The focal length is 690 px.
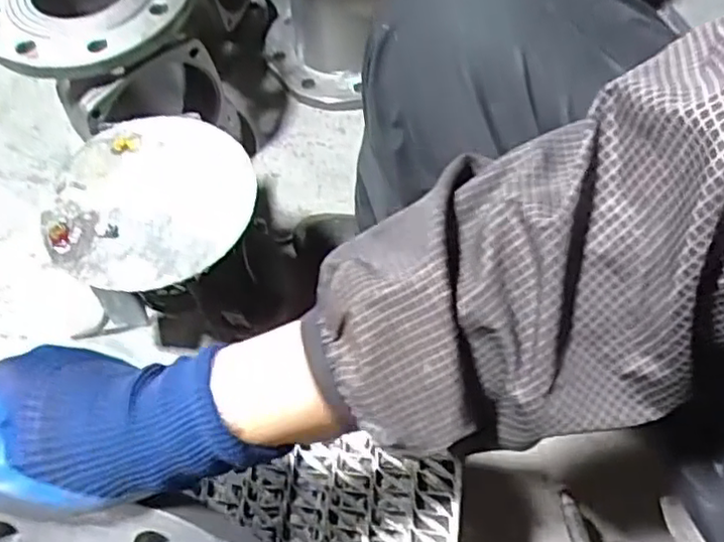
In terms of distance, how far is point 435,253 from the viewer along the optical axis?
0.25 metres

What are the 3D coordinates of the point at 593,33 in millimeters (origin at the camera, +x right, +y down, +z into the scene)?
(101, -103, 302)

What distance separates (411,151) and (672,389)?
0.16 meters

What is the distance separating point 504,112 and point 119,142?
37.4 cm

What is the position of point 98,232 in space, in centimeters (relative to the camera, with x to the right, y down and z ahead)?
(-19.9, -2.9, 52.5)

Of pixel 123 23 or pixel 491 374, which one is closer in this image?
pixel 491 374

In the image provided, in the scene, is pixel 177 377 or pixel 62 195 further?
pixel 62 195

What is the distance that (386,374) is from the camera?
25.4 centimetres

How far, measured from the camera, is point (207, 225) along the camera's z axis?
0.53m

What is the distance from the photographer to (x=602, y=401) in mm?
266

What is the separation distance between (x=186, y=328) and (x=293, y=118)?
32.5 cm

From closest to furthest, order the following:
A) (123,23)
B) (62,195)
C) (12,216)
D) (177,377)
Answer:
(177,377), (62,195), (123,23), (12,216)

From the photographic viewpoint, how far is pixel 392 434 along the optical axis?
26.1 cm

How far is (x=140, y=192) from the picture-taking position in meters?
0.54

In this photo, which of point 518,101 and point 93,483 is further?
point 518,101

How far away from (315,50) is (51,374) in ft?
2.23

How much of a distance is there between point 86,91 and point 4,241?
28.1 cm

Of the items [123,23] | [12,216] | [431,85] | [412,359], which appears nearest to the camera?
[412,359]

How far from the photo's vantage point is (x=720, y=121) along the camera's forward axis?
0.637 ft

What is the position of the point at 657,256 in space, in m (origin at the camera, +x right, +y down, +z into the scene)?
(0.099, -0.005, 0.233)

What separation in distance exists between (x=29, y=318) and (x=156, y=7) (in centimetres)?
36.4

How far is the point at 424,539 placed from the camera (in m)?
0.45

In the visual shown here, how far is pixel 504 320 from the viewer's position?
0.833 ft
